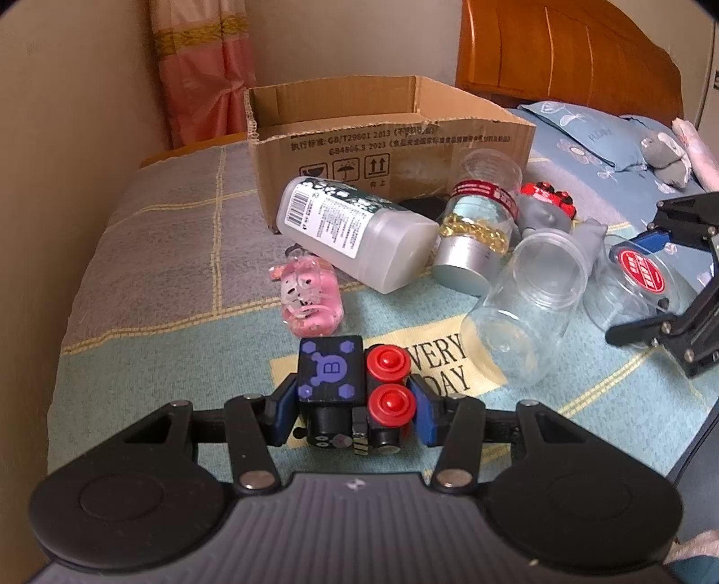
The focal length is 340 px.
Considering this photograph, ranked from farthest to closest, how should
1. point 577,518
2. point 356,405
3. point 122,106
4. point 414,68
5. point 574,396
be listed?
point 414,68 → point 122,106 → point 574,396 → point 356,405 → point 577,518

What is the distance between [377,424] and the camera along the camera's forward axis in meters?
0.123

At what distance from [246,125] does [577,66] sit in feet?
4.131

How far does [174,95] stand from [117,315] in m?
0.685

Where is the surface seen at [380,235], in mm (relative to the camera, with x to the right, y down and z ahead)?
(12, -34, 169)

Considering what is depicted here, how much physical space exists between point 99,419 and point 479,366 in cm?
22.1

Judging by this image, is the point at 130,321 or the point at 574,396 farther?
the point at 130,321

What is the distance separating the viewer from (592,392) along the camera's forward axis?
0.518 feet

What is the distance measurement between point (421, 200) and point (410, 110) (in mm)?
271

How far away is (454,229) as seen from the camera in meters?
0.192

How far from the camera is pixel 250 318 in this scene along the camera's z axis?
0.198m

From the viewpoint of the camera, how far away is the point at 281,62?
0.849 metres

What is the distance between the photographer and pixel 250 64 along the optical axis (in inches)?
25.88

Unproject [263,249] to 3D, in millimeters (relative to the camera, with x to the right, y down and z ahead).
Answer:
(-68, -38, 238)

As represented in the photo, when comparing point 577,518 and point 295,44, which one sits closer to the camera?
point 577,518

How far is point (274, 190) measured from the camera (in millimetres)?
223

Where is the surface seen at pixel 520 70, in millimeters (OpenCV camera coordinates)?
(568, -799, 848)

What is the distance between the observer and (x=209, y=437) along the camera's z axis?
92 mm

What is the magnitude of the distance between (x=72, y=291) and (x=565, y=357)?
1.505 feet

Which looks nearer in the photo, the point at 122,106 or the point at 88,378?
the point at 88,378

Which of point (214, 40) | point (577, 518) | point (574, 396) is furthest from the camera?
point (214, 40)

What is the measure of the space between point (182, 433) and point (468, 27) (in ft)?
3.964

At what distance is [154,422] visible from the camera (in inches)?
3.06
